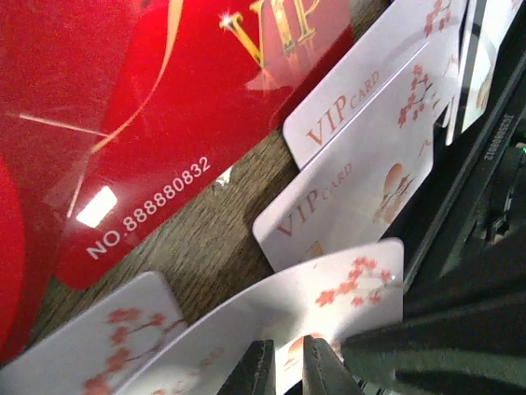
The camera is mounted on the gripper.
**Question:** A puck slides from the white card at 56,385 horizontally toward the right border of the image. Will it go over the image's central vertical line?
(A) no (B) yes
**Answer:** (B)

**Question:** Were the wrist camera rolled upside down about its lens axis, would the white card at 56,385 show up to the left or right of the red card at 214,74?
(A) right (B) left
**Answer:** (A)

